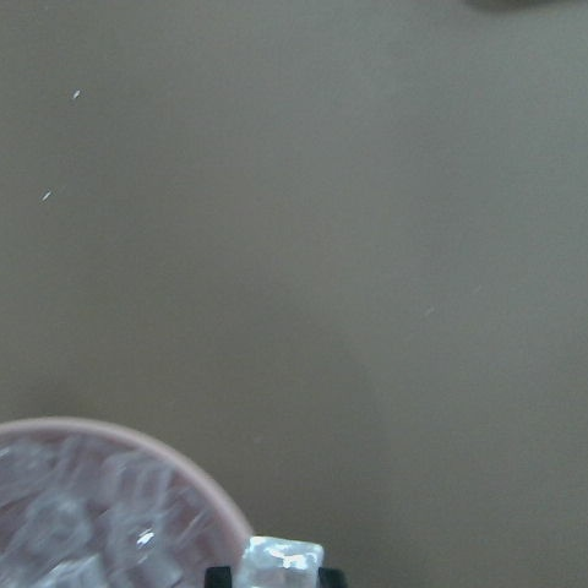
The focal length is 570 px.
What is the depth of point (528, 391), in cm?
33.9
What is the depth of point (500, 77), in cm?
36.7
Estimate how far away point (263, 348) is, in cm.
33.3
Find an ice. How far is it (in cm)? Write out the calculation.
Position in the image: (273, 562)
Opposite edges: (241, 562), (321, 562)
Apparent size = 321 - 241 = 80 px
Actual size: about 2.2 cm
Distance from the camera = focal length * actual size / apparent size = 570 * 2.2 / 80 = 15.7 cm
